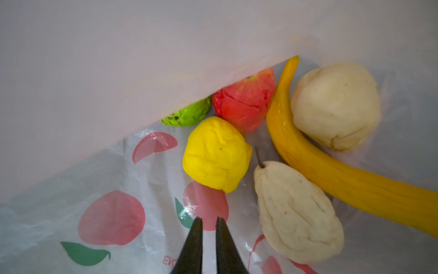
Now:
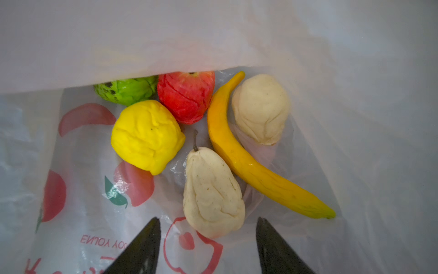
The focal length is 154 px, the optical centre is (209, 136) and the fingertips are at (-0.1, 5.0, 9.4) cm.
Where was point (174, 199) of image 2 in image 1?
[250, 214]
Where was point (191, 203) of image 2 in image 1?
[269, 227]
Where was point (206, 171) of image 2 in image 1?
[279, 191]
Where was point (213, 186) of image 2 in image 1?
[292, 208]
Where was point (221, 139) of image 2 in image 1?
[290, 145]
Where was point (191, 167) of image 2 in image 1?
[260, 187]
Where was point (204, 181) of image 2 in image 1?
[279, 204]
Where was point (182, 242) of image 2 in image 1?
[266, 273]
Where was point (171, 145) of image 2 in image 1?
[242, 161]
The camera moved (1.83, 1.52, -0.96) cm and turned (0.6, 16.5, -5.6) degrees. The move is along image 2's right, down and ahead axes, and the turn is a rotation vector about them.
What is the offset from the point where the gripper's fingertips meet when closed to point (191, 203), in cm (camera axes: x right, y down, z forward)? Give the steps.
Same point in image 1: (269, 227)
Lens distortion: small
Without the rotation = (269, 227) rotated by (-0.6, -16.5, 5.6) degrees = (214, 227)
Parallax in y = 227 − 203 = 24 px
Pixels from centre = 227 − 136 = 91 px
Depth = (focal length × move down − pixels from centre × move ahead) ÷ parallax = (154 × 1.52 − 91 × (-0.96)) ÷ 24 = (234.08 − (-87.36)) ÷ 24 = 321.44 ÷ 24 = 13.4 cm
Right of the camera ≈ -1.6 cm
Down from the camera ≈ 5.5 cm
Offset = (right, down, depth) − fingertips = (-1.6, 5.5, 13.4) − (-0.1, 5.0, 9.4) = (-1.5, 0.5, 4.0) cm
Between the fingers? no
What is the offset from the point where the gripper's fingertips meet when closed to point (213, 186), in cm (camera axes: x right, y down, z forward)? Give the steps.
Same point in image 1: (292, 208)
Lens distortion: small
Without the rotation = (292, 208) rotated by (-0.6, -16.5, 5.6) degrees = (235, 208)
Parallax in x = 235 − 213 = 22 px
Pixels from centre = 235 − 209 = 26 px
Depth = (focal length × move right − pixels from centre × move ahead) ÷ parallax = (154 × 1.83 − 26 × (-0.96)) ÷ 22 = (281.82 − (-24.96)) ÷ 22 = 306.78 ÷ 22 = 13.9 cm
Right of the camera ≈ 0.4 cm
Down from the camera ≈ 4.2 cm
Offset = (right, down, depth) − fingertips = (0.4, 4.2, 13.9) − (-0.1, 5.0, 9.4) = (0.5, -0.8, 4.5) cm
Between the fingers? no
